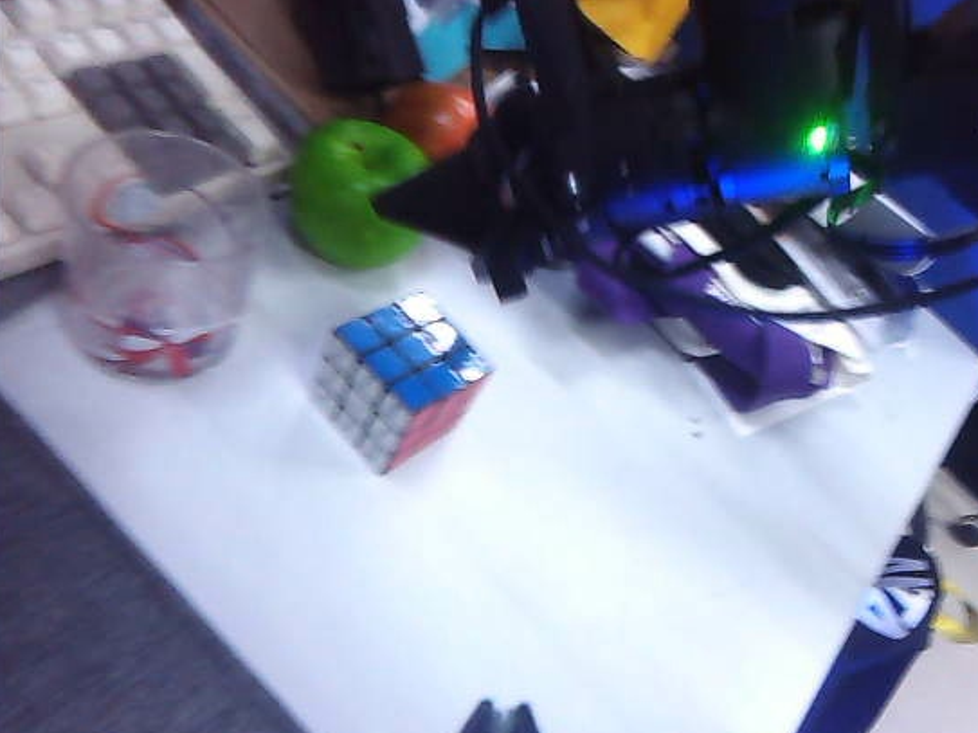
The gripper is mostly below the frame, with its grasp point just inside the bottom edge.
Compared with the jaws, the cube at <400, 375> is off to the left.
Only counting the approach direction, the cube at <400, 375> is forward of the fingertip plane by 27.0 centimetres.
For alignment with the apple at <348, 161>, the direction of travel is left.
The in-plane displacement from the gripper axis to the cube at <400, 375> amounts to 7.8 centimetres to the left and 10.0 centimetres down.
